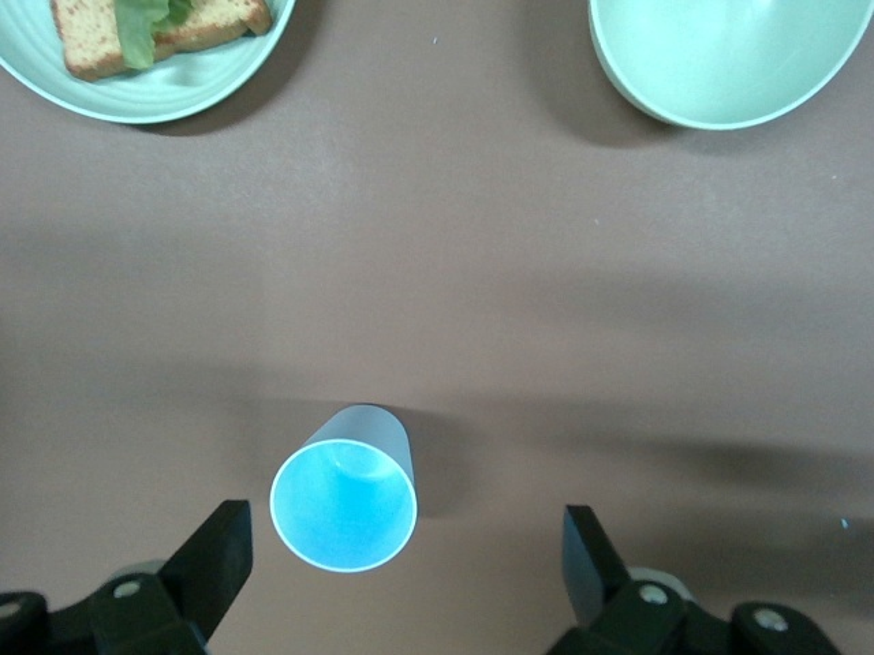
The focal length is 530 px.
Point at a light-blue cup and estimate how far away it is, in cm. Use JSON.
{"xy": [344, 508], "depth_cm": 32.8}
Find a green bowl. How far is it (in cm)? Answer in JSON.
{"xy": [705, 64], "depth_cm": 29.3}
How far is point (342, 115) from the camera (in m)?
0.315
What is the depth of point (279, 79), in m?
0.311
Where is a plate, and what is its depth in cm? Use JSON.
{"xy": [183, 85], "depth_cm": 30.6}
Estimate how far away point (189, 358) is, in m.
0.348
